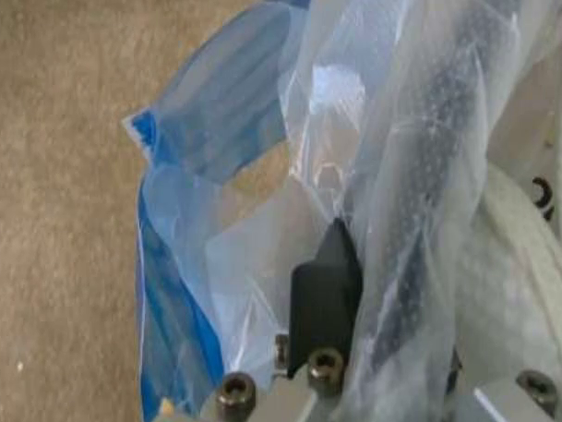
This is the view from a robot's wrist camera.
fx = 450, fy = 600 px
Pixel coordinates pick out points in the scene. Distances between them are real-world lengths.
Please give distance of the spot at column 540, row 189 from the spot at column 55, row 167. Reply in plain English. Between the spot at column 540, row 189 and the spot at column 55, row 167, the distance is 0.481 m.
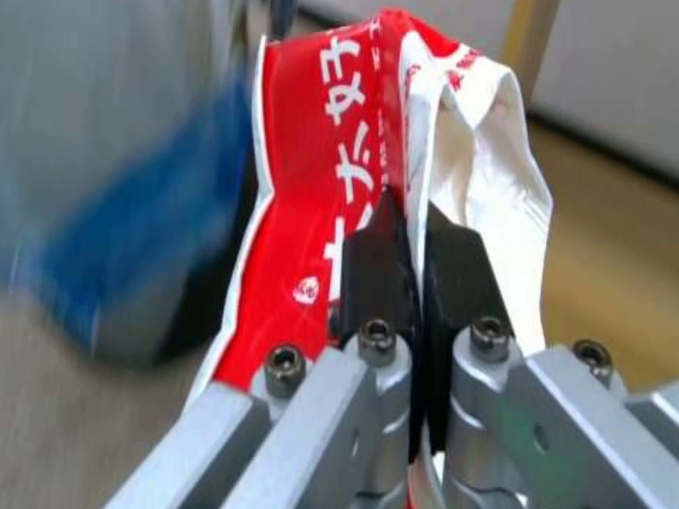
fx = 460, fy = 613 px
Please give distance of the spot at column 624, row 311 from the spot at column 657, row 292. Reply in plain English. Between the spot at column 624, row 311 and the spot at column 657, row 292, the distance is 0.076 m.
